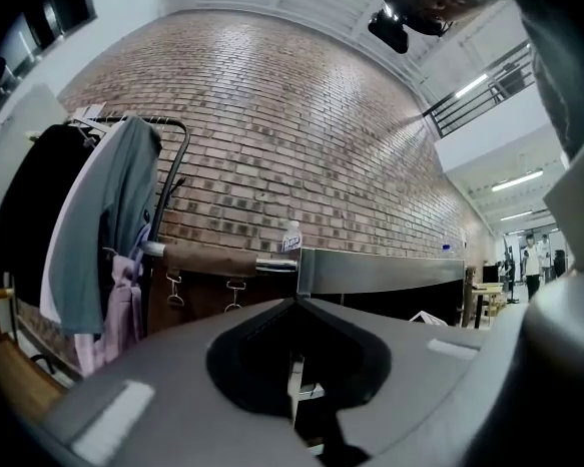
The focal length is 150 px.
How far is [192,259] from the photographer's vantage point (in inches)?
8.41

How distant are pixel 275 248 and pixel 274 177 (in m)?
0.369

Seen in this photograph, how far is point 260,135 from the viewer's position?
0.780 m

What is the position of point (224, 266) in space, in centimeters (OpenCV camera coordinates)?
(-10.5, 5.2, 22.6)

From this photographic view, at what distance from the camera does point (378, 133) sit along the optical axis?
1184mm

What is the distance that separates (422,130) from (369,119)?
1.634m

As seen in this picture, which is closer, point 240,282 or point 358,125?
point 240,282

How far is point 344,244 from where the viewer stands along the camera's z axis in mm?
846

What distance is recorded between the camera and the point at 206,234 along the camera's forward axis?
631 millimetres

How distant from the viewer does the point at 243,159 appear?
0.730 metres

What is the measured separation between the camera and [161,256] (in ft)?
0.671

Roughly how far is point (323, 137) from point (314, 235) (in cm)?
69.6

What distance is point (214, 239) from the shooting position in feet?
2.098

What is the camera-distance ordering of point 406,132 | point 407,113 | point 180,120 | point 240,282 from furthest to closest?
point 407,113
point 406,132
point 180,120
point 240,282

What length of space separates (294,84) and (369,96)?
42.87 inches

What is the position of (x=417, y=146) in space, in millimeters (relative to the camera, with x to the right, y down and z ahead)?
(1678, -1148, 1486)

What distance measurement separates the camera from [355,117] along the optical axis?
3.640ft

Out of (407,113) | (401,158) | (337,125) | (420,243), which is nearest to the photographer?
(337,125)

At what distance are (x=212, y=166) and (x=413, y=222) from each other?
61.86 inches

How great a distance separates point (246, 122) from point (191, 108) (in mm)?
376

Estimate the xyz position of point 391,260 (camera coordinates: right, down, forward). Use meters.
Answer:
(0.221, 0.062, 0.301)

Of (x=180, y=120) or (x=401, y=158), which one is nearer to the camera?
(x=180, y=120)

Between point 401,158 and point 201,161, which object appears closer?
point 201,161
